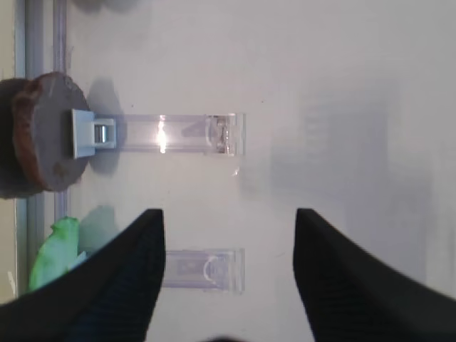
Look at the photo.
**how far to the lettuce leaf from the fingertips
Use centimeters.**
19.8 cm

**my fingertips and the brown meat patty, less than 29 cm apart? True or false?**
true

